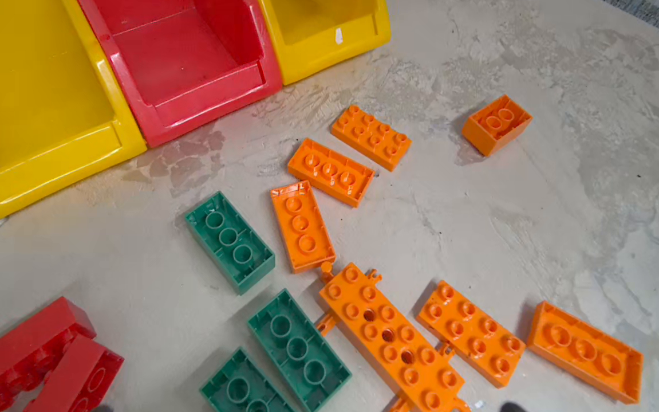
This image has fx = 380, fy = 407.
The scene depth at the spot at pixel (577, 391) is 26.0 centimeters.
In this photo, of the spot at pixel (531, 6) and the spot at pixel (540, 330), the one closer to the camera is the spot at pixel (540, 330).
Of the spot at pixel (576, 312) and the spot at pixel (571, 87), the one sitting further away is the spot at pixel (571, 87).
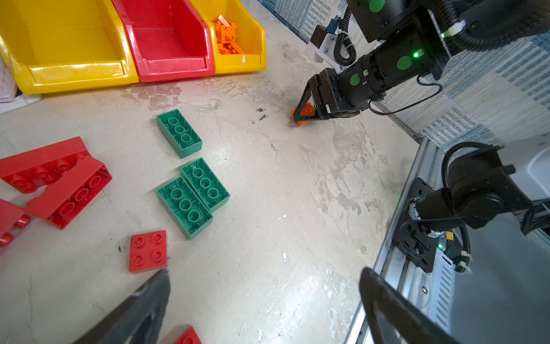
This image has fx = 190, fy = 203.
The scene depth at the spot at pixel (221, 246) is 23.3 centimeters.
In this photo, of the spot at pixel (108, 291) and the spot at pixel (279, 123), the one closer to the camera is the spot at pixel (108, 291).
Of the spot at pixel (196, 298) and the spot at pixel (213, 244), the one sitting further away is the spot at pixel (213, 244).
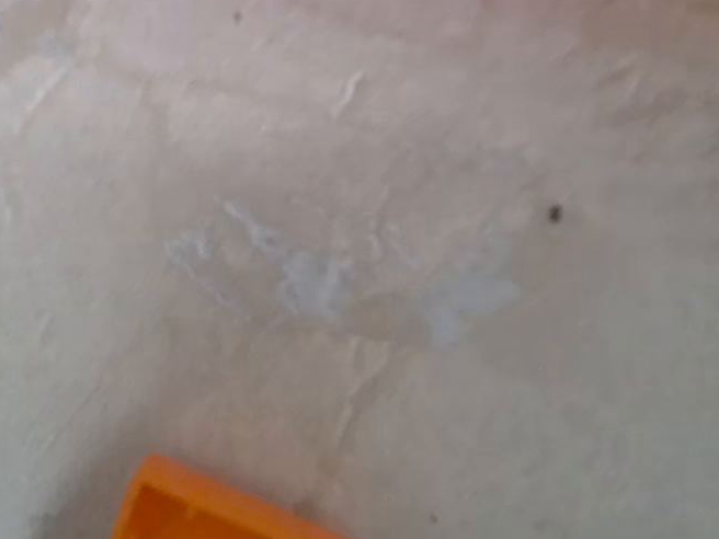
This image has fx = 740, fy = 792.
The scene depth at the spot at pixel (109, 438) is 9.6 centimeters.
